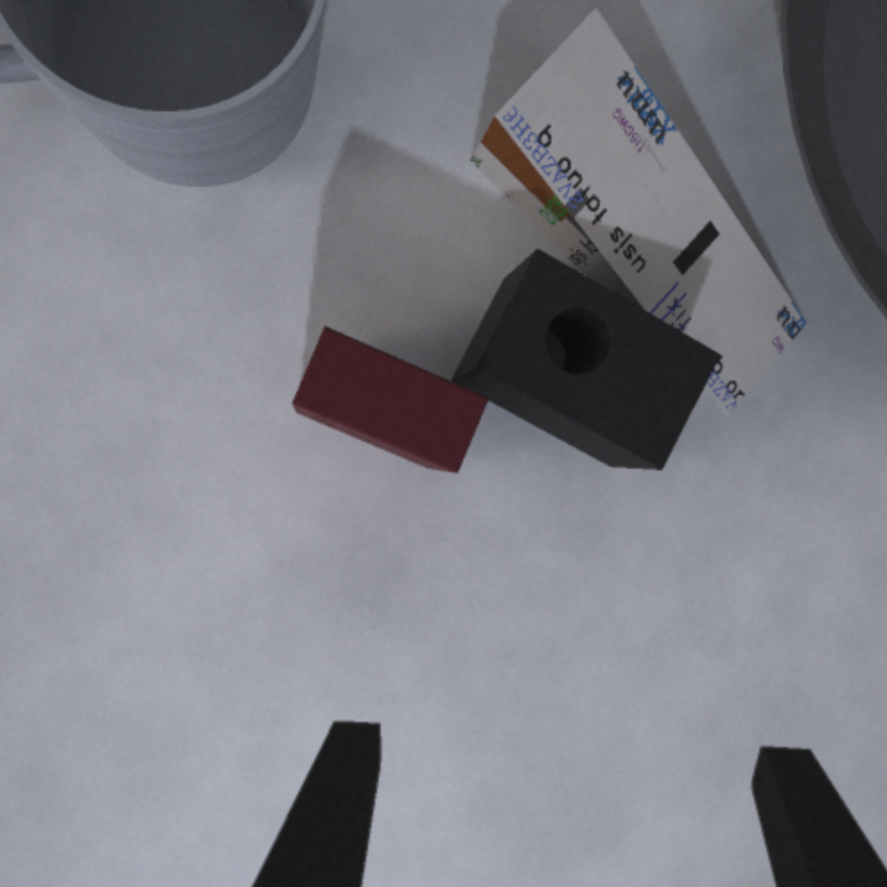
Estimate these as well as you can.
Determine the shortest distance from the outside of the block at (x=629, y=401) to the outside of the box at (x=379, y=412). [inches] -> 0.3 inches
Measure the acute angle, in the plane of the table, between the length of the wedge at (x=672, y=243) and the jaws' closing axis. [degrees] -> 40 deg
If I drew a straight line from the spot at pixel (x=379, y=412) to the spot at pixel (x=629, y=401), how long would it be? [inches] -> 2.9 inches
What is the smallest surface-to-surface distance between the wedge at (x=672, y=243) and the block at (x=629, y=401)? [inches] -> 0.2 inches
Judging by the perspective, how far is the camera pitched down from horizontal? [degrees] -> 82 deg
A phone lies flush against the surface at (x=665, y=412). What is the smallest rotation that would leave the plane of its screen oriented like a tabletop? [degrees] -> 0 deg
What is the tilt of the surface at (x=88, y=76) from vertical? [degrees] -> 90 deg
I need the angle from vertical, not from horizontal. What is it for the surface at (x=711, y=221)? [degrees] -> 71 deg
